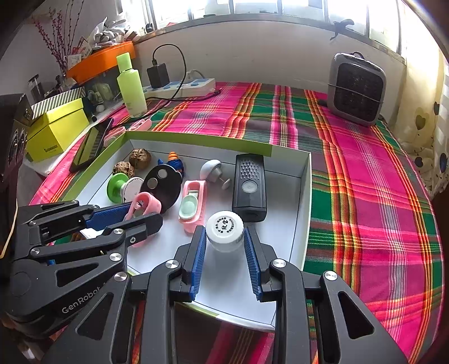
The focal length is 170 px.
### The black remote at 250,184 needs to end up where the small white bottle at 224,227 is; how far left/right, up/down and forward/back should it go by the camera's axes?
Left by 2.1 centimetres, down by 3.0 centimetres, back by 2.5 centimetres.

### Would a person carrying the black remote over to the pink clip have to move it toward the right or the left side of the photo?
Left.

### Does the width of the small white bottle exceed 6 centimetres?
No.

